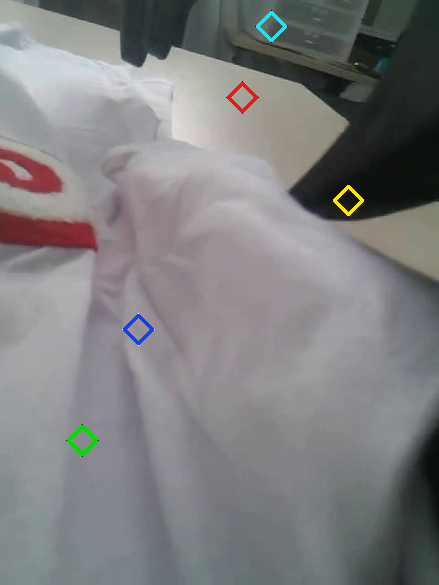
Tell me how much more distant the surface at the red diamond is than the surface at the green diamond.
520mm.
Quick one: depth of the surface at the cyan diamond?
1707mm.
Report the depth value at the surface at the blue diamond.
157mm.
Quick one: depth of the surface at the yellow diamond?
102mm.
